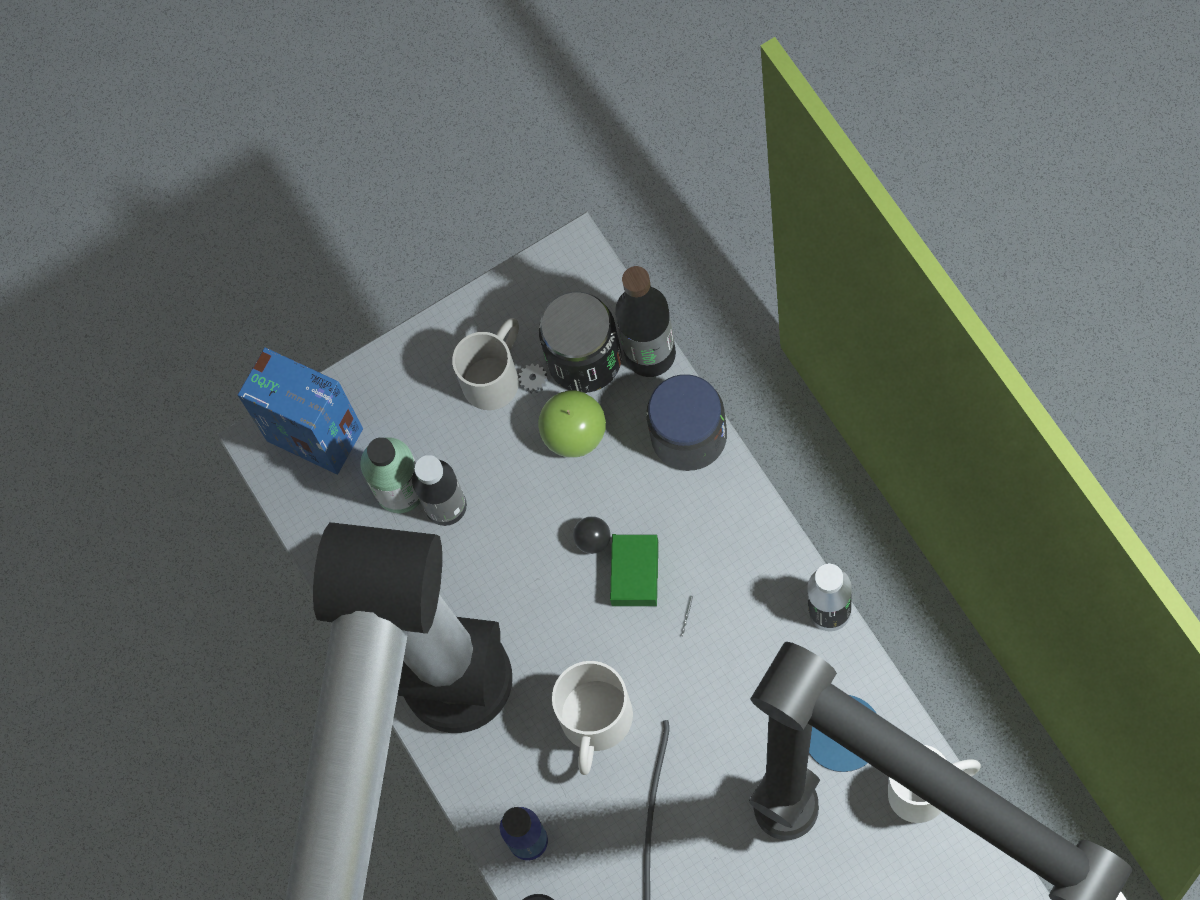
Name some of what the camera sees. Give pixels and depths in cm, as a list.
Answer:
- mug (487,367): 317.4 cm
- bottle (644,325): 301.4 cm

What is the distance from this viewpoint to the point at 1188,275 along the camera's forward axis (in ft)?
13.29

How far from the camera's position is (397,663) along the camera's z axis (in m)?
2.54

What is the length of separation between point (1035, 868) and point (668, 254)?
1.84 m

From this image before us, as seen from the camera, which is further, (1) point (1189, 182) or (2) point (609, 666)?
(1) point (1189, 182)

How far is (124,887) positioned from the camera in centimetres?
389.5

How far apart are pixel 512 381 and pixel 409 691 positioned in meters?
0.40

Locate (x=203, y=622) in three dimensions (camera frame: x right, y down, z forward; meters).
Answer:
(-0.589, 0.256, 4.012)

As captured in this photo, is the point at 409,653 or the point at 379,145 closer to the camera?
the point at 409,653

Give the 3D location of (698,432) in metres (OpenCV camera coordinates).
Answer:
(0.110, -0.020, 3.025)

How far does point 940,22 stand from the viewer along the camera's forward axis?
13.845ft

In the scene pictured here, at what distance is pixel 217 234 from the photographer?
13.819 ft

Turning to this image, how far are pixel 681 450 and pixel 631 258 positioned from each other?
3.731 ft

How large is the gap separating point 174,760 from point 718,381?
3.220 ft

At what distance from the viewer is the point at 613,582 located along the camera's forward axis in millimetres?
3050

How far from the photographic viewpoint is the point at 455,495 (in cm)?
305.3

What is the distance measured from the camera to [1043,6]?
4.21 m

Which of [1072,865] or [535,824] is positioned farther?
[535,824]
